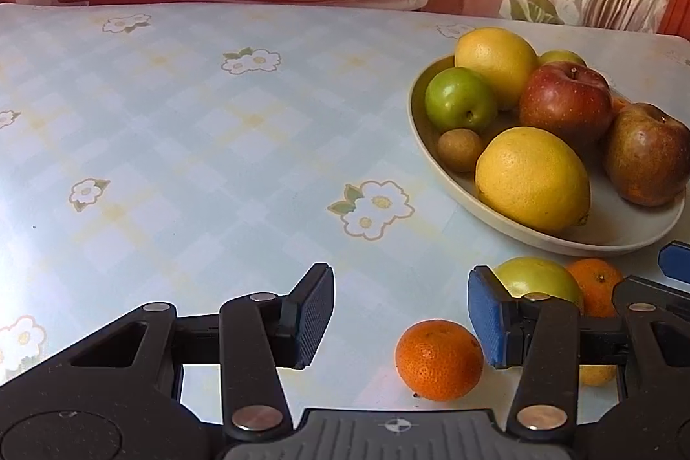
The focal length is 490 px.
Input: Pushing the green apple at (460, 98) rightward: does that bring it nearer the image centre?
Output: No.
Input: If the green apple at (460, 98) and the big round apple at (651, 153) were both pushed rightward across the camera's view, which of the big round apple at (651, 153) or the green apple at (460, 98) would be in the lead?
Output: The big round apple.
